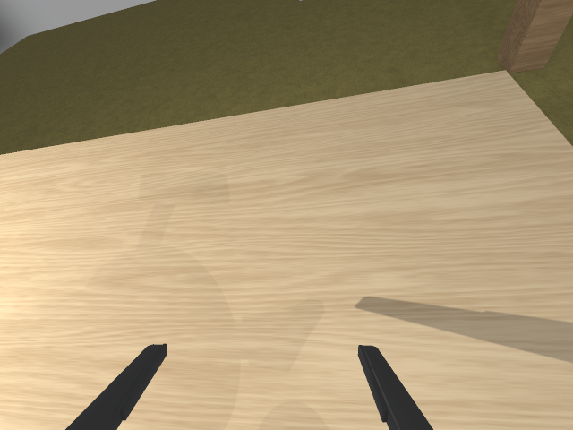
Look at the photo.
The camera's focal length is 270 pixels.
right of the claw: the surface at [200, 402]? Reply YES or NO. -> NO
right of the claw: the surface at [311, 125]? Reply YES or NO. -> YES
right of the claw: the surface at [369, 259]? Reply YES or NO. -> YES
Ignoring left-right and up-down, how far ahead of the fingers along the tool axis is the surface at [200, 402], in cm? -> Roughly 2.2 centimeters ahead of the tips.
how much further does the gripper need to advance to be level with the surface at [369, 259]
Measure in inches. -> 2.5 inches forward.
